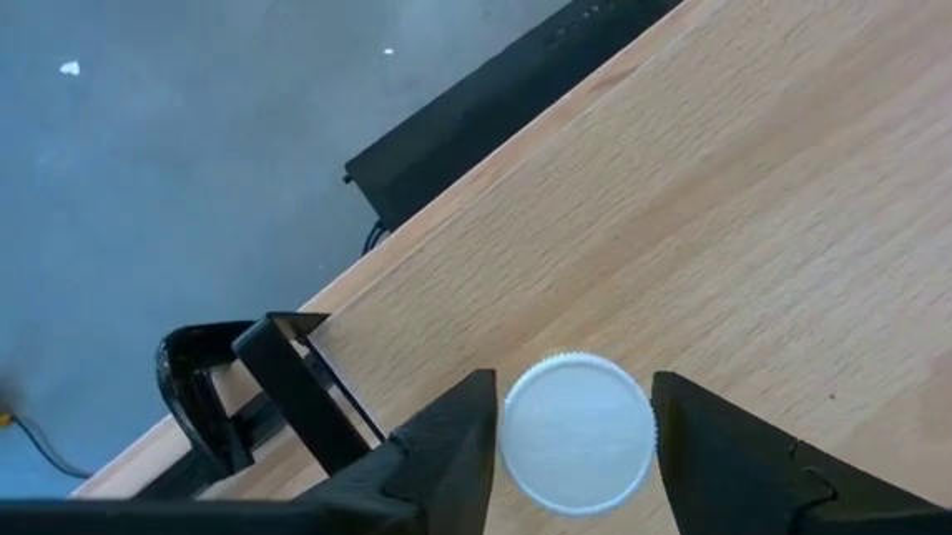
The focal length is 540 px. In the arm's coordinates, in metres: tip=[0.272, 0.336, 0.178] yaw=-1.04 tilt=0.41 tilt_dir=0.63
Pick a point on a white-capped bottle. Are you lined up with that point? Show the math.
White-capped bottle: at (579, 431)
Spot straight below the gripper: (585, 397)
Gap right in the image ≈ -0.002 m
Gap up in the image ≈ -0.003 m
Image right, in the arm's axes = (cos(yaw), sin(yaw)) = (cos(-1.04), sin(-1.04)) = (0.506, -0.862)
Image up, in the arm's axes = (-sin(yaw), cos(yaw)) = (0.862, 0.506)
Move = gap right × image right + gap up × image up = -0.002 × (0.506, -0.862) + (-0.003) × (0.862, 0.506) = (-0.004, 0.000) m
Goal = tip + move = (0.272, 0.336) + (-0.004, 0.000) = (0.268, 0.336) m
Distance to move = √((-0.004)² + 0.000²) = 0.004 m
Lined up (within 0.02 m)? 0.004 < 0.02, so yes
